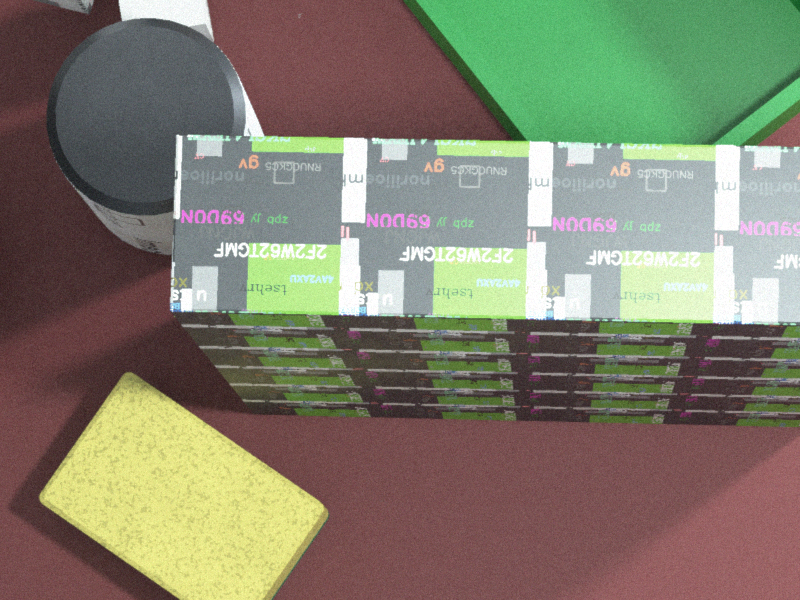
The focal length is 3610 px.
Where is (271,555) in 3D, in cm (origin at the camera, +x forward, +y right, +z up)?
(137.7, -4.9, -9.7)

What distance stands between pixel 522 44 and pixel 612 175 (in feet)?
1.097

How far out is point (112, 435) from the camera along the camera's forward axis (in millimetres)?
1386

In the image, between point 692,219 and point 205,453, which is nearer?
point 692,219

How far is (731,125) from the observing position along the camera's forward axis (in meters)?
1.428

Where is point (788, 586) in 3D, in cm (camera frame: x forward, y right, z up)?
(140.6, 15.1, -11.1)

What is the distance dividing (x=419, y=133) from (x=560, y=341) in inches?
11.50

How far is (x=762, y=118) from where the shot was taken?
1.391m

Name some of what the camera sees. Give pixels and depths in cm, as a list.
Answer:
- sponge (182, 500): 138.2 cm

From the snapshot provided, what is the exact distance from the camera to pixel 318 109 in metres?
1.439

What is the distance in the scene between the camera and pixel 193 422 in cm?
138.5

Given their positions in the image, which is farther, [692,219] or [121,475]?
[121,475]

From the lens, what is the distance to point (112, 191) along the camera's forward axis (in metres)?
1.326

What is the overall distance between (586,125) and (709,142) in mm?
49

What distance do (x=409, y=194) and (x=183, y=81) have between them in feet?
0.789

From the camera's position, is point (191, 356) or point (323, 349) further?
point (191, 356)

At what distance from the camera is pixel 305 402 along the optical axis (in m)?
1.371

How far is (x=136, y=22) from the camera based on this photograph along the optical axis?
1.336 metres
